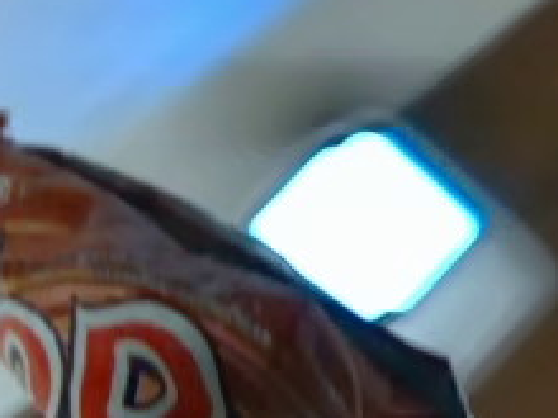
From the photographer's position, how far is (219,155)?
45.9 centimetres

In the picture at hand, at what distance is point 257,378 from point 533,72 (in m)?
0.41

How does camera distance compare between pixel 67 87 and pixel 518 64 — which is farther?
pixel 518 64

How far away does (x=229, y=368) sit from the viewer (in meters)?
0.11

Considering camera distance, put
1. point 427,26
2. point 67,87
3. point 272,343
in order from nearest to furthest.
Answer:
point 272,343 → point 67,87 → point 427,26

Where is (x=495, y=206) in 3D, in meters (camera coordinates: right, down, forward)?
(0.121, -0.001, 0.449)

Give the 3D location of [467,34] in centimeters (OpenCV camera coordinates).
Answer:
(11.2, -10.4, 47.8)

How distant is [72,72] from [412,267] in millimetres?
175

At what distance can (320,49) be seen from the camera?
1.427 feet

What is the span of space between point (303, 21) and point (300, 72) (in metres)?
0.03

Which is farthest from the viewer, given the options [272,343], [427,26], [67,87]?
[427,26]

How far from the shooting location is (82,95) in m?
0.39

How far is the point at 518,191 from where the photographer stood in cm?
44.7

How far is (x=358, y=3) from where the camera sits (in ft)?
1.39

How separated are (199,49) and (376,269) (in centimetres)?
13.4

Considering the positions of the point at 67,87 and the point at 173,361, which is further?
the point at 67,87

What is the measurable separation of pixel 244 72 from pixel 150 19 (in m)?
0.06

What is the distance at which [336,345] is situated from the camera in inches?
4.09

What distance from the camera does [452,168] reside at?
0.47m

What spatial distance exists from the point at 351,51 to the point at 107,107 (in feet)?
0.43

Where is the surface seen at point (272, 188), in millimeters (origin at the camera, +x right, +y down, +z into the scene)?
(-2, -12, 501)

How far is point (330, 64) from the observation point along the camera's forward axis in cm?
44.5

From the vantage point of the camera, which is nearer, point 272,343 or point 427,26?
point 272,343
